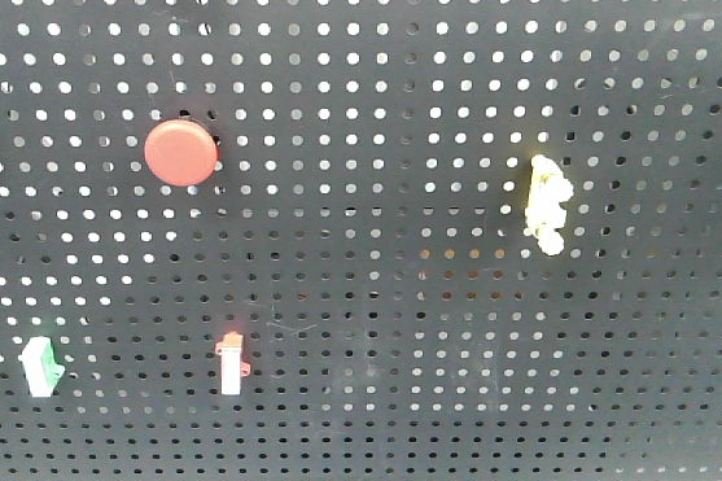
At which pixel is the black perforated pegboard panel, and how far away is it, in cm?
(377, 83), 35.3 cm
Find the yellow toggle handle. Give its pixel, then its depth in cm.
(552, 187), 34.4 cm
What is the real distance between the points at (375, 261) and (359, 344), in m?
0.066
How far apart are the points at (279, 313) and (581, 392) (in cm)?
22.2
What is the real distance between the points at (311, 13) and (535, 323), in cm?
25.1
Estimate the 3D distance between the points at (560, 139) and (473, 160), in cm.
5.2
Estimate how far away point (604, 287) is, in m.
0.416
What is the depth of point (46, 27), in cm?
33.9
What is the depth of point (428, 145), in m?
0.370
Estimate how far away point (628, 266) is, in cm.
41.1
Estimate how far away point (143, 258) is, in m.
0.400
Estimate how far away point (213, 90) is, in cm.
35.2
